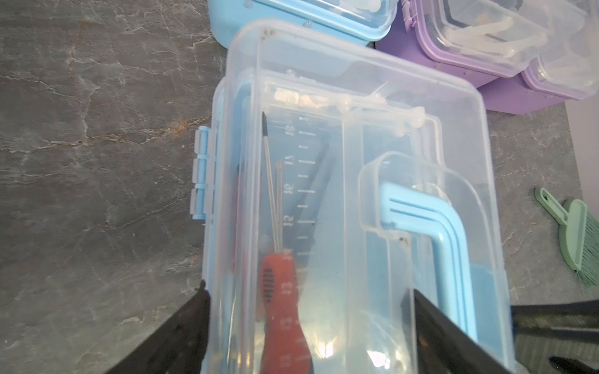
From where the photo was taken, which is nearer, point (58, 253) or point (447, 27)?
point (58, 253)

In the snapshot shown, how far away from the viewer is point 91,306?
145 millimetres

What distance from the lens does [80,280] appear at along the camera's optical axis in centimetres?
14.5

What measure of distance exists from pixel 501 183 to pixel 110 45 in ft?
1.593

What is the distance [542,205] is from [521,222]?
0.070m

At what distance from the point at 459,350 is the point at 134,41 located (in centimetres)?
26.7

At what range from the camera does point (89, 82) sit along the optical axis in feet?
0.526

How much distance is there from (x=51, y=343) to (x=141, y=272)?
0.060m

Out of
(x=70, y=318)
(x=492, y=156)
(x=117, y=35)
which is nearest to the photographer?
(x=70, y=318)

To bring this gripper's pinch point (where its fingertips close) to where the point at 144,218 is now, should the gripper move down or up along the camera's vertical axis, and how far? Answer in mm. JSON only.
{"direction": "up", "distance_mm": 26}

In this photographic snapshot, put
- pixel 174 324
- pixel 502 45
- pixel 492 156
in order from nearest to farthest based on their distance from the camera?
pixel 174 324, pixel 502 45, pixel 492 156

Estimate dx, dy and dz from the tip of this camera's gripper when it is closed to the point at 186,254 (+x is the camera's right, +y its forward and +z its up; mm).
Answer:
(-91, 72, -2)

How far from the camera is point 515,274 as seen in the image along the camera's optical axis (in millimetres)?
296

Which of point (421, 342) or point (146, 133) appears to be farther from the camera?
point (146, 133)

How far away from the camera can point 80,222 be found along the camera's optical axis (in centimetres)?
14.9

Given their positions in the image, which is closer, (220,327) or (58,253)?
(220,327)

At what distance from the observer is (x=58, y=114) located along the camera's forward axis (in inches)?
5.98

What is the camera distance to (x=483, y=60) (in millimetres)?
212

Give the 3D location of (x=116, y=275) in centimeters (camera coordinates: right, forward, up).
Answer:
(-13.3, 15.1, -6.2)

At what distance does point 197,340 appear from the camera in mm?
78

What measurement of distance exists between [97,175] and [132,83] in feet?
0.240

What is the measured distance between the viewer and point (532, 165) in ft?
1.143

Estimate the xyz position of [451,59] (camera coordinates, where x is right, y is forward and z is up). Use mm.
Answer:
(149, 206, 115)

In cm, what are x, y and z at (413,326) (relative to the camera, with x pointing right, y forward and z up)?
(4.5, 8.4, -5.3)

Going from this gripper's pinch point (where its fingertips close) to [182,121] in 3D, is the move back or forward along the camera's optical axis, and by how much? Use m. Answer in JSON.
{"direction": "forward", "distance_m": 0.083}

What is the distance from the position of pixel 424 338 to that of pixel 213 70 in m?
0.227

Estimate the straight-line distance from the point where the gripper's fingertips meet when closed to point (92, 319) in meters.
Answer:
0.156
